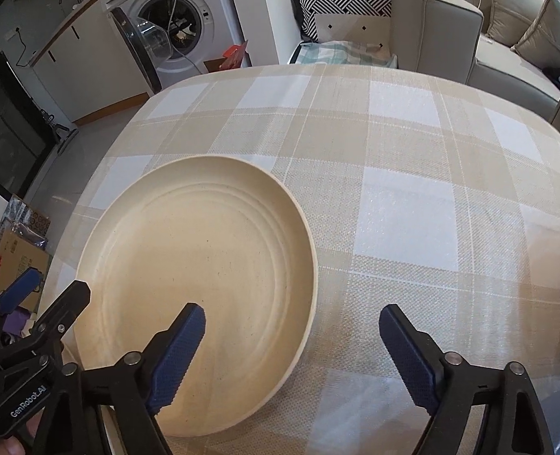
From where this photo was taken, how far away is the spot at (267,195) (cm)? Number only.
16.5
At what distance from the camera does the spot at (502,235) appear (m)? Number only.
0.136
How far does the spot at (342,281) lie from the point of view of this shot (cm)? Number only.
14.7
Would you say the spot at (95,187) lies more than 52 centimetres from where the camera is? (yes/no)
no
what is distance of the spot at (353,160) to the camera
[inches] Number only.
7.5
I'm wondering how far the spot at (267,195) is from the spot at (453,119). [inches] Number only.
8.5
